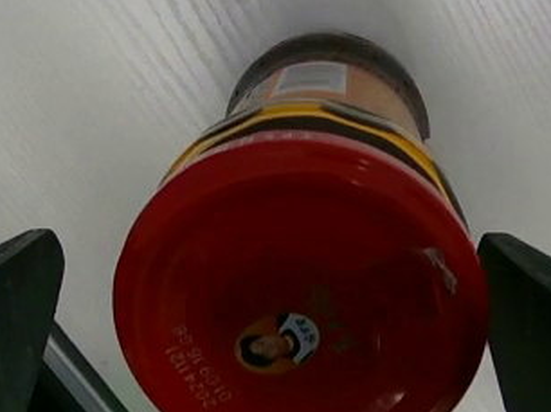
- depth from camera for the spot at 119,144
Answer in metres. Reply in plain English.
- The estimated depth of the spot at 119,144 from the camera is 0.256 m.
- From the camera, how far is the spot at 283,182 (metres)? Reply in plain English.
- Looking through the camera, the spot at 283,182 is about 0.110 m away.
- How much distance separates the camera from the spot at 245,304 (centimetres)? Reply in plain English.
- The z-distance from the camera to the spot at 245,304 is 12.0 cm.
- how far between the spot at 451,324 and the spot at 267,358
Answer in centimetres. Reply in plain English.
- The distance from the spot at 451,324 to the spot at 267,358 is 3.2 cm.
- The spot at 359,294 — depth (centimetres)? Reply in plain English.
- The spot at 359,294 sits 11.7 cm from the camera.
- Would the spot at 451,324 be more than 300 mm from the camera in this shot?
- No
